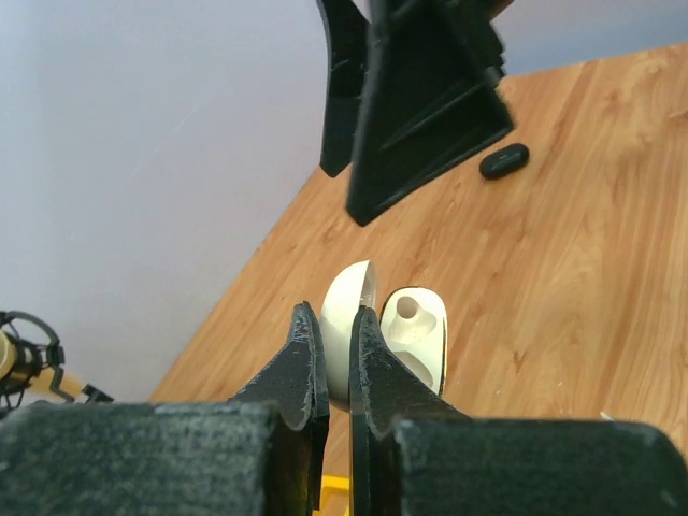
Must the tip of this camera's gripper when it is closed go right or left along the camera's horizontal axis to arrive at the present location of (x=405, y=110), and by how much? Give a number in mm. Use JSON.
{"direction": "right", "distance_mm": 26}

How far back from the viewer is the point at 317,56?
2.933 ft

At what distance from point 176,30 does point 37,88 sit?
22.0cm

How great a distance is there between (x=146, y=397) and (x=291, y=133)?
0.51 metres

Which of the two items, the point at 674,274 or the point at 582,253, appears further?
the point at 582,253

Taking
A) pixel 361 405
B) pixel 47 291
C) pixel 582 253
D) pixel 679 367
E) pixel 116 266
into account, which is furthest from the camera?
pixel 116 266

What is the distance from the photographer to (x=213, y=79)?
736 mm

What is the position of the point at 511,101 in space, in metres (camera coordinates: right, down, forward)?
(0.260, -0.244, 0.722)

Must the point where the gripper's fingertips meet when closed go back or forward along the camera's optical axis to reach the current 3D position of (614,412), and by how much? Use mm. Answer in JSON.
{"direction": "forward", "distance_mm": 215}

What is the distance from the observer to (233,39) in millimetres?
758

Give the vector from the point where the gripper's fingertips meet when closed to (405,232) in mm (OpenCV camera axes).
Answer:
(86, -54, 493)

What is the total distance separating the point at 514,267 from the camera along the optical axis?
51.0cm

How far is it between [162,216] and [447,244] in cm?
41.6

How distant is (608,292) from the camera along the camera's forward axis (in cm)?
43.3

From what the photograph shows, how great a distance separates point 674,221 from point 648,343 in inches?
5.48

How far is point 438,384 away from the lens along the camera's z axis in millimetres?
137

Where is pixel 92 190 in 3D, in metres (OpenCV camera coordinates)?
(-0.336, -0.090, 0.620)

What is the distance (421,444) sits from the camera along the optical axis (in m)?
0.03

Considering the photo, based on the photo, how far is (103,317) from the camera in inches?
25.15

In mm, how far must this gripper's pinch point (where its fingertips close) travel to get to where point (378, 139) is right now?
83

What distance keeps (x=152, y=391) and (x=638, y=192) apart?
0.69 metres

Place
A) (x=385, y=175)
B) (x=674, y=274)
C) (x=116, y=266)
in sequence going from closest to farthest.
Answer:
(x=385, y=175), (x=674, y=274), (x=116, y=266)

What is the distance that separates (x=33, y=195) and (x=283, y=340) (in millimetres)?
359

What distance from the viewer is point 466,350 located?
0.47 m

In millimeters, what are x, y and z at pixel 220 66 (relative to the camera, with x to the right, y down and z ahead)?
(-197, -308, 746)

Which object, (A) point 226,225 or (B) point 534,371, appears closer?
(B) point 534,371
